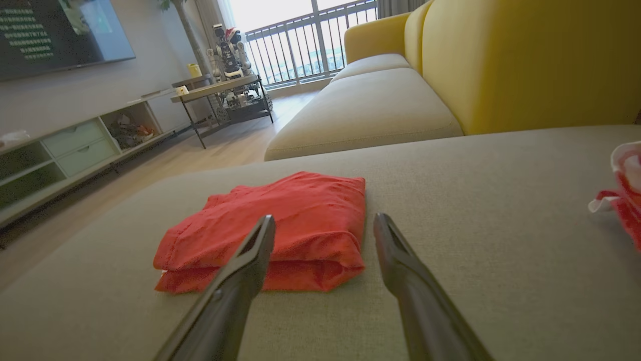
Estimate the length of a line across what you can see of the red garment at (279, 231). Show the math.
Real size ~ 20.9 cm
Endpoints: (166, 233), (363, 230)
Apparent size = sqrt((363 - 166)**2 + (233 - 230)**2) = 197 px
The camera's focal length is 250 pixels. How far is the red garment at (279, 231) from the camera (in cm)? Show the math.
Depth = focal length * real size / apparent size = 250 * 20.9 / 197 = 26.5 cm
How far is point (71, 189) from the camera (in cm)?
190.8
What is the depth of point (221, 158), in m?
1.844
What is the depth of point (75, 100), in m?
2.028
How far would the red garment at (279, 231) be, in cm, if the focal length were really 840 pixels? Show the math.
Depth = focal length * real size / apparent size = 840 * 20.9 / 197 = 89.1 cm
